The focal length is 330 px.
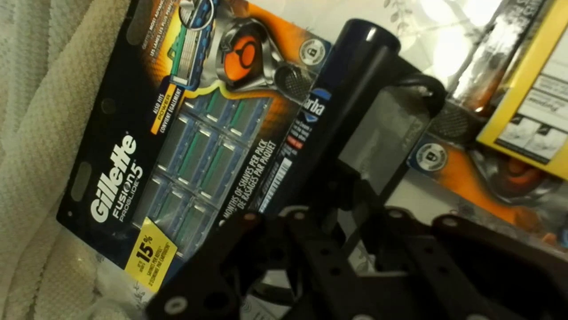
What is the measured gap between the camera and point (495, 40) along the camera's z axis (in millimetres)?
153

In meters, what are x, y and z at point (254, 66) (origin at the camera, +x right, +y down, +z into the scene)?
(-0.018, -0.056, 0.189)

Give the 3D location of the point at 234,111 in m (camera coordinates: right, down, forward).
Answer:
(-0.031, -0.030, 0.196)

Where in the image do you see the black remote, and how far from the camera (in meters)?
(381,134), 0.168 meters

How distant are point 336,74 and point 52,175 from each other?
0.686ft

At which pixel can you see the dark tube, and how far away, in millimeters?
(333, 116), 163 millimeters

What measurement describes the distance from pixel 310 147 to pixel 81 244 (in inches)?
8.56

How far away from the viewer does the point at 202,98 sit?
0.658ft

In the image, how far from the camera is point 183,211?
0.215 meters

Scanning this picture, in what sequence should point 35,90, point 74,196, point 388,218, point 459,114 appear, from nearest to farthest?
point 388,218 < point 459,114 < point 35,90 < point 74,196

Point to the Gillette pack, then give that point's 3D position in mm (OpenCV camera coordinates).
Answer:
(191, 142), at (-60, -13, 207)

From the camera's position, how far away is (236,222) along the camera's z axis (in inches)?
4.89

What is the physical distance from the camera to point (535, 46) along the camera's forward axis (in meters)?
0.127

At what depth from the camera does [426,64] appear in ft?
0.599

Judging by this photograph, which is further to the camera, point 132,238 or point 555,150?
point 132,238

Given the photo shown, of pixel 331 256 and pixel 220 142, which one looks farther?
pixel 220 142

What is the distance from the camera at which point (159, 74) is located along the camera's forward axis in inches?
8.16

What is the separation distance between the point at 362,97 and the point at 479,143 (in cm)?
6.2

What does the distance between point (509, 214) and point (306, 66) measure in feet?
0.419

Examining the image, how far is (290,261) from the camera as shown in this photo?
9.4cm
